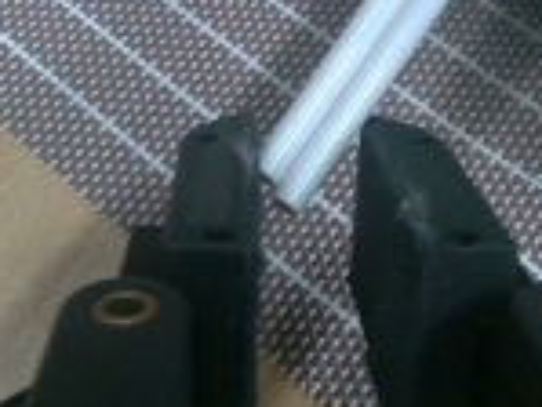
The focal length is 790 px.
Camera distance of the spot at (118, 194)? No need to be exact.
13 cm.
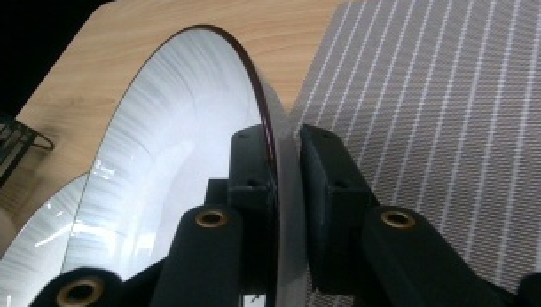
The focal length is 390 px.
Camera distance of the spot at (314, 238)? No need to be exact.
8 cm.
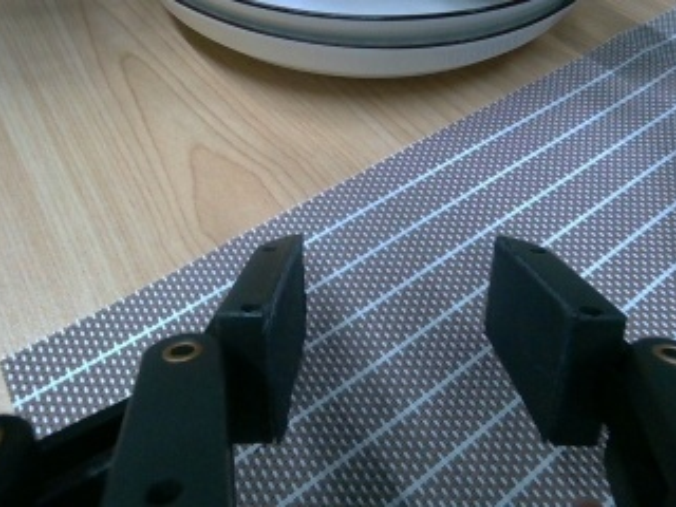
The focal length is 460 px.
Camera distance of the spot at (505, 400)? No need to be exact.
10 cm.
